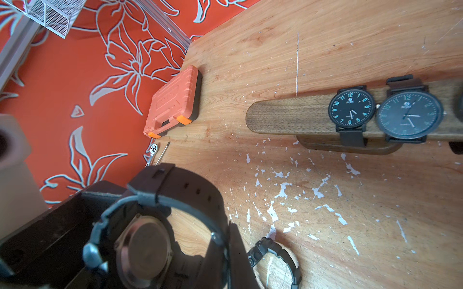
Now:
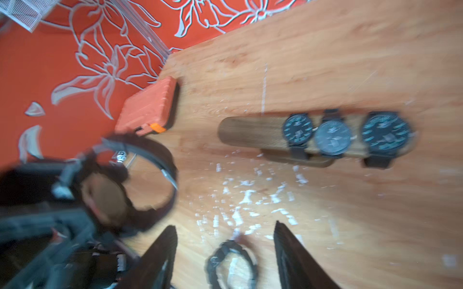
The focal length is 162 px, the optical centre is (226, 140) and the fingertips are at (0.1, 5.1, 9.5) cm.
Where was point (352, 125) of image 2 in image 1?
[442, 95]
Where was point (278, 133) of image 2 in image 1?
[322, 114]
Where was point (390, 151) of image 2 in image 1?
out of view
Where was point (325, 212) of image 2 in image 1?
[389, 211]
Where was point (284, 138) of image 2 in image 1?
[331, 120]
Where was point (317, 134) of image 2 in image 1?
[383, 112]
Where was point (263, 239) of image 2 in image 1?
[305, 238]
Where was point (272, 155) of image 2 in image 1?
[313, 142]
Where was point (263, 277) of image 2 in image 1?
[308, 282]
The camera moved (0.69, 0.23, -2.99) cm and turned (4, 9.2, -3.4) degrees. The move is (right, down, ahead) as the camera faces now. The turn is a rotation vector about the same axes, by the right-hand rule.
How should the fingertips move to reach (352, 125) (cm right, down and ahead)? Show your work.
In image 1: (442, 95)
Lens distortion: small
Corrected for the turn = (442, 95) rotated by (-4, -9.2, 3.4) degrees = (382, 123)
Shift in x = 382 - 352 = 30 px
Pixels from centre = 382 - 226 = 156 px
Depth = (focal length × move right - pixels from centre × move ahead) / shift = (162 × 0.69 - 156 × (-2.99)) / 30 = (111.78 - (-466.44)) / 30 = 578.22 / 30 = 19.3 cm
Right of the camera = (x - centre x) × depth / focal length = (352 - 226) × 19.3 / 162 = 15.0 cm
Down from the camera = (y - centre y) × depth / focal length = (125 - 140) × 19.3 / 162 = -1.8 cm
From the fingertips = (right, down, depth) - fingertips = (15.0, -1.8, 19.3) - (0.1, 5.1, 9.5) = (14.9, -6.9, 9.8) cm
Between the fingers? no
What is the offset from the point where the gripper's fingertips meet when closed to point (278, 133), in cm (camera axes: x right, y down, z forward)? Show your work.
In image 1: (322, 114)
Lens distortion: small
Corrected for the turn = (322, 114) rotated by (-4, -9.2, 3.4) degrees = (290, 132)
Shift in x = 290 - 278 = 12 px
Pixels from centre = 290 - 226 = 64 px
Depth = (focal length × move right - pixels from centre × move ahead) / shift = (162 × 0.69 - 64 × (-2.99)) / 12 = (111.78 - (-191.36)) / 12 = 303.14 / 12 = 25.3 cm
Right of the camera = (x - centre x) × depth / focal length = (278 - 226) × 25.3 / 162 = 8.1 cm
Down from the camera = (y - centre y) × depth / focal length = (133 - 140) × 25.3 / 162 = -1.1 cm
From the fingertips = (right, down, depth) - fingertips = (8.1, -1.1, 25.3) - (0.1, 5.1, 9.5) = (8.0, -6.2, 15.8) cm
Between the fingers? no
